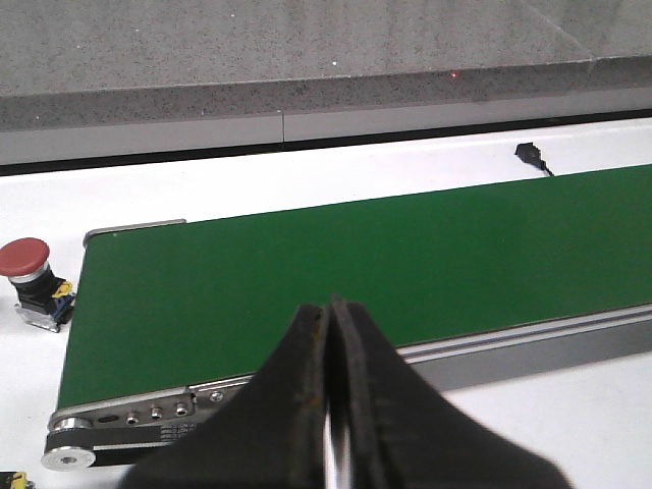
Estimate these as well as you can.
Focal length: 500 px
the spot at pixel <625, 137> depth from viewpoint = 65 centimetres.
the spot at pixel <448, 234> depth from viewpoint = 41 centimetres.
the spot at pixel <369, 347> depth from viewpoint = 9 centimetres.
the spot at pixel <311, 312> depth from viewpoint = 11 centimetres.
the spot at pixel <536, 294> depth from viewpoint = 37 centimetres.
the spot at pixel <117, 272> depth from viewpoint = 37 centimetres.
